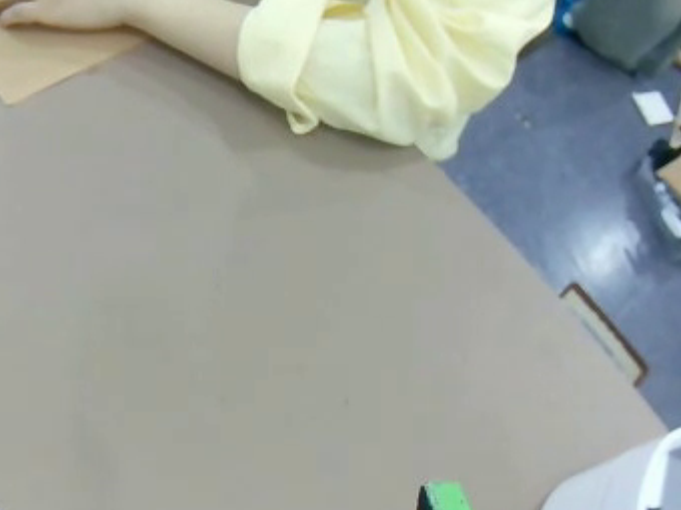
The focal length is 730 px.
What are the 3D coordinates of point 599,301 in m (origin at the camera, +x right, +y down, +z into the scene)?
(0.661, 0.107, 1.769)

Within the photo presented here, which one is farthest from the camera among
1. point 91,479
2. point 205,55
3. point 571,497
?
point 205,55

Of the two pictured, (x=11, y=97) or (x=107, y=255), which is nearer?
(x=107, y=255)

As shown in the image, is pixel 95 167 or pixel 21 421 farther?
pixel 95 167

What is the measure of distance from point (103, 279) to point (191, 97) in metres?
0.19

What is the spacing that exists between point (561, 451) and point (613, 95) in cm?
187.9

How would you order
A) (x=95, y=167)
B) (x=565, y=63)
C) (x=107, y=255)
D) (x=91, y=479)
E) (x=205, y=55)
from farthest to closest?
(x=565, y=63) > (x=205, y=55) > (x=95, y=167) > (x=107, y=255) > (x=91, y=479)

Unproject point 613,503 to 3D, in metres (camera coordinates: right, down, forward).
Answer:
(0.170, 0.145, 0.404)

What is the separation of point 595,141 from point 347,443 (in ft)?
5.80

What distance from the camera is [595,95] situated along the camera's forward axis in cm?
212.8

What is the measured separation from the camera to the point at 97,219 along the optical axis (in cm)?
52.8

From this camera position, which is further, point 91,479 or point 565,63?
point 565,63

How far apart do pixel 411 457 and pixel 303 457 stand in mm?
78

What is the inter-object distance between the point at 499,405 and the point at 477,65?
0.881ft

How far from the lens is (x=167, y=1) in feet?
1.93

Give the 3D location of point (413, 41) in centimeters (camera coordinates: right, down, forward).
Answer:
(6.1, -16.8, 55.6)

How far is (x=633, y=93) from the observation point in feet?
7.18

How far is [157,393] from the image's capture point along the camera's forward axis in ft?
1.57

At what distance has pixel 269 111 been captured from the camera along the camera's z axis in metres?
0.61

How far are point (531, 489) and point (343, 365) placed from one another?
0.559 feet

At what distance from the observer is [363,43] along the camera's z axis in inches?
22.22

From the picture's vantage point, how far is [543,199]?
73.83 inches

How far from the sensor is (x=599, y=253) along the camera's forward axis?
1.84m
